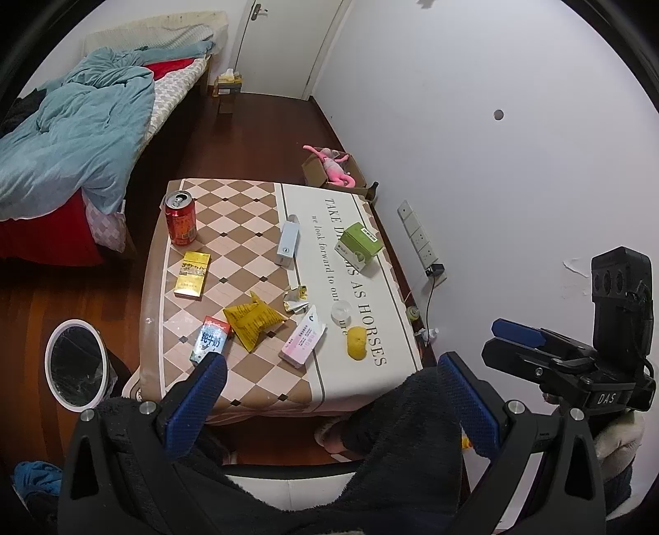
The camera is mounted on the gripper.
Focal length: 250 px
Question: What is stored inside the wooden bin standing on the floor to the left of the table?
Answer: The bin is white, not wooden, and holds only a dark liner.

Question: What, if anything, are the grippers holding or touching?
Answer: The grippers are not holding or touching any object.

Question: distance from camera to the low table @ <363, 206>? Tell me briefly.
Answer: Depth: 0.746 m.

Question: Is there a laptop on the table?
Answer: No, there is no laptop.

